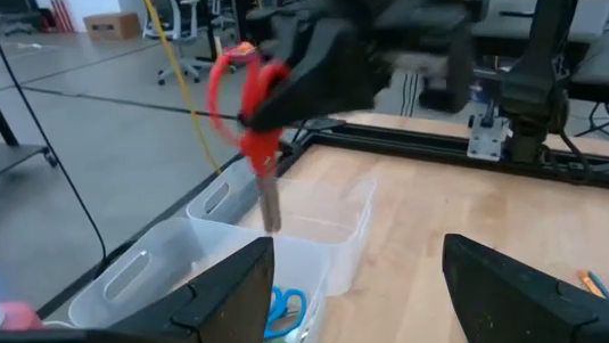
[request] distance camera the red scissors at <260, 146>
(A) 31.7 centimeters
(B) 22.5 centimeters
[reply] B
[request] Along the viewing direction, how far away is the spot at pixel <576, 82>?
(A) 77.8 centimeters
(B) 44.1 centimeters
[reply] A
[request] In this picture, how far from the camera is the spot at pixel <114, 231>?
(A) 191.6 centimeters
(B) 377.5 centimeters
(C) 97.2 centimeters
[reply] A
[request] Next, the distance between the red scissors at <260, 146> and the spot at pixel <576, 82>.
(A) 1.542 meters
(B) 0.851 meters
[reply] B
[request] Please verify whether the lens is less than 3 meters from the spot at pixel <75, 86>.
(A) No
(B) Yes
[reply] A
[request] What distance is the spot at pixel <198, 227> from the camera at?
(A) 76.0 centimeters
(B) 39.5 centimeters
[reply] B
